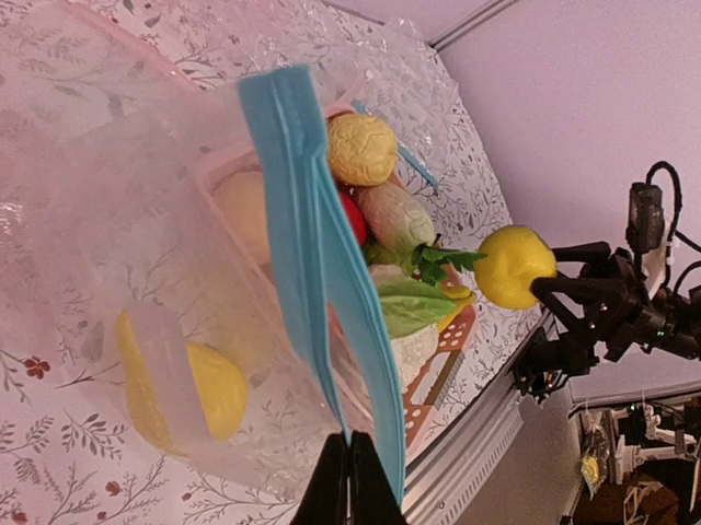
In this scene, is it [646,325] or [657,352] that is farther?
[657,352]

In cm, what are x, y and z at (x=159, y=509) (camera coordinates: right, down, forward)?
(-14.5, 19.5, 21.8)

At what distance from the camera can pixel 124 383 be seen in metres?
0.236

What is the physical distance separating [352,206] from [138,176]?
0.642 ft

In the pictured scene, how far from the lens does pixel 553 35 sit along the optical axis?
671 millimetres

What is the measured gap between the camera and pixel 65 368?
0.685ft

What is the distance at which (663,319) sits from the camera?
248mm

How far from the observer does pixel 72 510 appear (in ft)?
0.574

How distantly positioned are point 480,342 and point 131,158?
21.37 inches

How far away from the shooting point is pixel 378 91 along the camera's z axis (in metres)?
0.575

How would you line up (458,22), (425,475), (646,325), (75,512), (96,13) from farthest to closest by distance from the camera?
(458,22) > (425,475) > (96,13) > (646,325) > (75,512)

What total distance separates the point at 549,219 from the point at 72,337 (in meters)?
0.894

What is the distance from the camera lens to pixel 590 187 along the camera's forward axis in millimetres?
703

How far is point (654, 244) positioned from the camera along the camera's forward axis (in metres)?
0.230

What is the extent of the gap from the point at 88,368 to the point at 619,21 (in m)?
1.046

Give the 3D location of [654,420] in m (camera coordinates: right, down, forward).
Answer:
(1.097, 0.582, 0.930)
